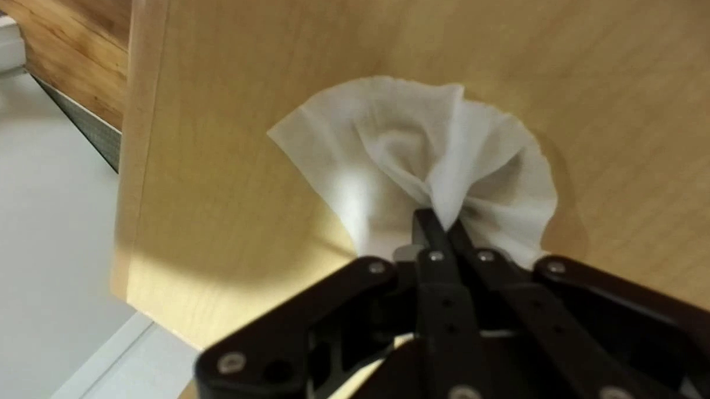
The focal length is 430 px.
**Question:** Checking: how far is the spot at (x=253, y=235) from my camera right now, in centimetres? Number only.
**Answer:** 22.6

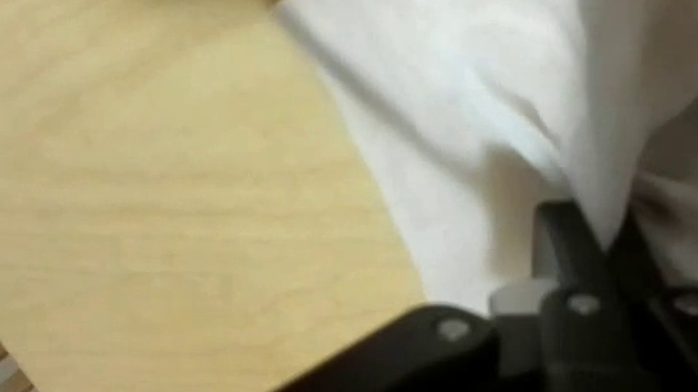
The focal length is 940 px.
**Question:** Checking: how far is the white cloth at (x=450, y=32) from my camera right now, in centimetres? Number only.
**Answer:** 16.1

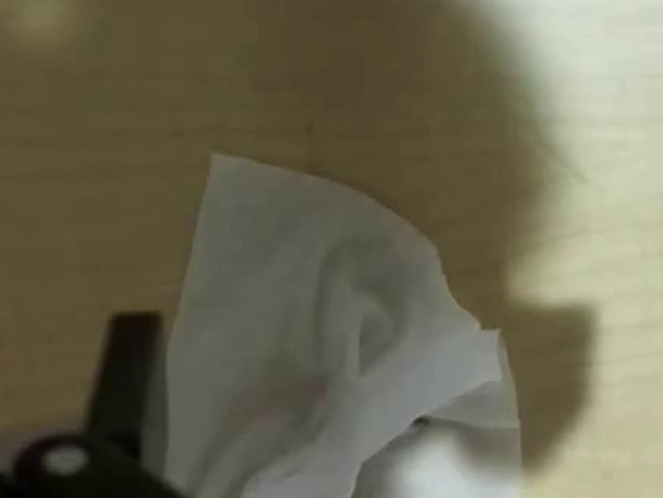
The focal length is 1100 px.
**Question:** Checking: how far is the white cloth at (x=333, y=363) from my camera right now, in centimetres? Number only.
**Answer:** 29.9

